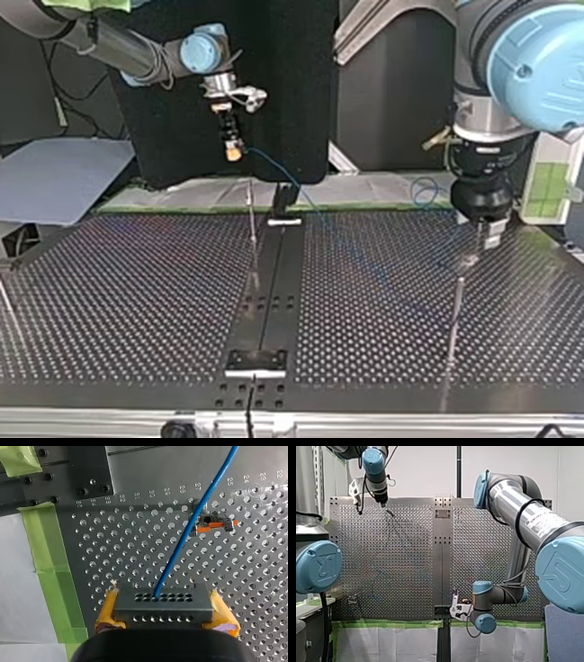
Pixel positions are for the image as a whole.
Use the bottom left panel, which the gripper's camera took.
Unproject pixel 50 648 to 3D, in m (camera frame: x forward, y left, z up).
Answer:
(0.444, 0.150, -0.153)

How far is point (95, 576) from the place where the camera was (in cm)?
40.1

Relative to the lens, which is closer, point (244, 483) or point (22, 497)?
point (244, 483)

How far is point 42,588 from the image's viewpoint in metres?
0.416

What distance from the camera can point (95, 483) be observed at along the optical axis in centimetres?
35.9

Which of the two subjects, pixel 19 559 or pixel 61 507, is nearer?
pixel 61 507

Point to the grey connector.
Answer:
(164, 608)

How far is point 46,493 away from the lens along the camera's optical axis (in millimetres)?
376

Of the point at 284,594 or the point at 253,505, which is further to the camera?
the point at 284,594

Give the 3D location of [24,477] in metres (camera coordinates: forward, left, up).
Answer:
(0.374, 0.158, 0.102)

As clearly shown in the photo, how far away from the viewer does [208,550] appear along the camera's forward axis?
1.198 ft

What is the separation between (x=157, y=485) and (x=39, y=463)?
0.513 ft

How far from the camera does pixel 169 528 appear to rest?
14.37 inches

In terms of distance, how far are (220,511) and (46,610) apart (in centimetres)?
29.7

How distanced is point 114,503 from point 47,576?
0.497 feet

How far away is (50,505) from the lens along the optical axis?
1.241ft

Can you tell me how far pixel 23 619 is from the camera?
436 mm

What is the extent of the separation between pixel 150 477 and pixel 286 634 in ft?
0.971
